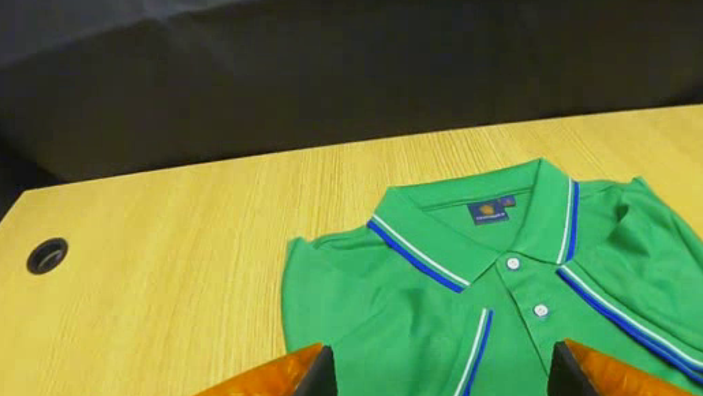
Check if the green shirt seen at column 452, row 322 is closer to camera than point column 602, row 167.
Yes

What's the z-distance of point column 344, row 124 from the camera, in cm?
Roughly 44.9 centimetres from the viewpoint.

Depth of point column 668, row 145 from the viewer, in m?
I'd estimate 0.362 metres.

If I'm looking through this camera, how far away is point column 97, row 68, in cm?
38.9 centimetres.

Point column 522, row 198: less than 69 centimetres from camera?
Yes

